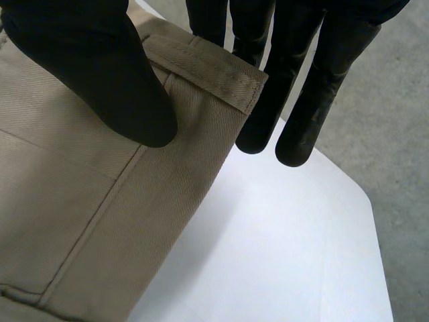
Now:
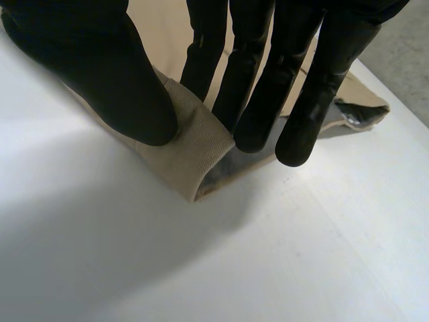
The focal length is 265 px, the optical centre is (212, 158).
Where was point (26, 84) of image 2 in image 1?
out of view
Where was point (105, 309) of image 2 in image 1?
out of view
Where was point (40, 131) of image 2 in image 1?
out of view
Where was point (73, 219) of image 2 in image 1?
out of view
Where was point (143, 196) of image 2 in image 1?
out of view
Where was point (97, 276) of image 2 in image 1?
out of view
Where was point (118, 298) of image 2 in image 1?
out of view
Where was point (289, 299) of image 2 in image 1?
out of view
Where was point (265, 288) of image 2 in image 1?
out of view
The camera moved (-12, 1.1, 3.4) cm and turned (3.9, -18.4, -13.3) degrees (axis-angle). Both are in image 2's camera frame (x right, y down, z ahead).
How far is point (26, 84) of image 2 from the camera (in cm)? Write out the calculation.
In image 1: out of view, so can't triangulate
Estimated depth ≈ 13.7 cm
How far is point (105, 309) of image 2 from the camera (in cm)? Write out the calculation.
In image 1: out of view, so can't triangulate
Estimated depth ≈ 10.1 cm
